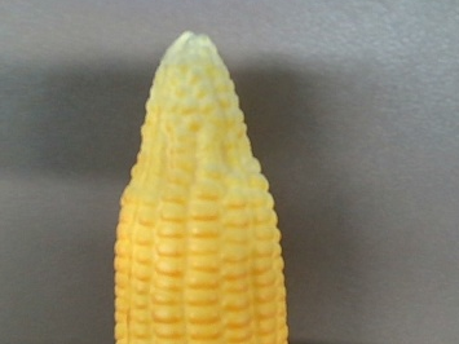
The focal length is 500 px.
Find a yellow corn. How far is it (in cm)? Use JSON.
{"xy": [199, 267], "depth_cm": 11.3}
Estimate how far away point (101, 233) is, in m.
0.148
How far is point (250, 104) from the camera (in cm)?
13.6
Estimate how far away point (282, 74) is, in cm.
13.2
